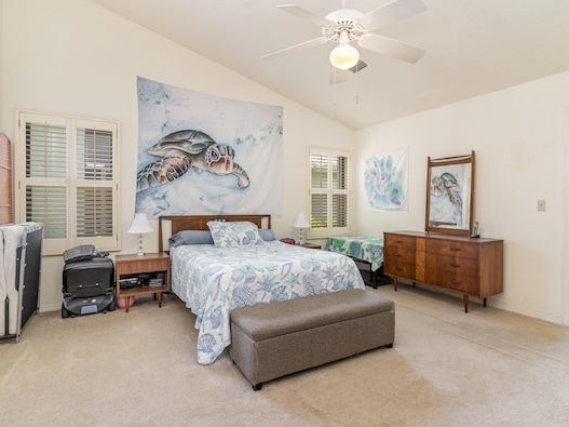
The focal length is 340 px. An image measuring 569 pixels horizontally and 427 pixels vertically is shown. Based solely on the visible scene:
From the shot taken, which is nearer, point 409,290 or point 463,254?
point 463,254

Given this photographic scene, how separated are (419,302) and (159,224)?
351cm

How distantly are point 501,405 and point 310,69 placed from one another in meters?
3.96

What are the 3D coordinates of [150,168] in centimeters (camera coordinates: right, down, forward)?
(-174, -59, 452)

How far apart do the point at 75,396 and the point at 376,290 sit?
3.68 m

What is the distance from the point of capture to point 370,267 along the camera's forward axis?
4.96m

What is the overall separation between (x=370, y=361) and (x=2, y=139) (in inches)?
157

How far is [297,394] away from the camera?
2201mm

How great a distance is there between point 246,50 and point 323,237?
3.12 metres

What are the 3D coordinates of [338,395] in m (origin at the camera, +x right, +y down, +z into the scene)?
(0.35, 1.17, 2.17)

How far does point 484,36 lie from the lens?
2.98m

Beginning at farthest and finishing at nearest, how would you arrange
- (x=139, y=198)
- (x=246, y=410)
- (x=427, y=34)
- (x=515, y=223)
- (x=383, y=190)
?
(x=383, y=190) → (x=139, y=198) → (x=515, y=223) → (x=427, y=34) → (x=246, y=410)

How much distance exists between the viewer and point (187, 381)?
2.41 m

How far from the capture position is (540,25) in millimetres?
2689

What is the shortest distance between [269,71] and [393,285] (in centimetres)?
356

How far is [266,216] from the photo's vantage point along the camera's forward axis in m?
5.28

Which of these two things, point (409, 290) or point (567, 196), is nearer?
point (567, 196)

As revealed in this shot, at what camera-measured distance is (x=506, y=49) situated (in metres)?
3.08

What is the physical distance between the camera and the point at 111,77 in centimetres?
429

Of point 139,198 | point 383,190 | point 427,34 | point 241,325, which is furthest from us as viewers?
point 383,190

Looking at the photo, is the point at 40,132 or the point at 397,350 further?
the point at 40,132

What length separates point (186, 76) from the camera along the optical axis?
15.5 ft

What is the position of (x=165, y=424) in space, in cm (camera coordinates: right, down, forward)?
(-66, 117, 193)
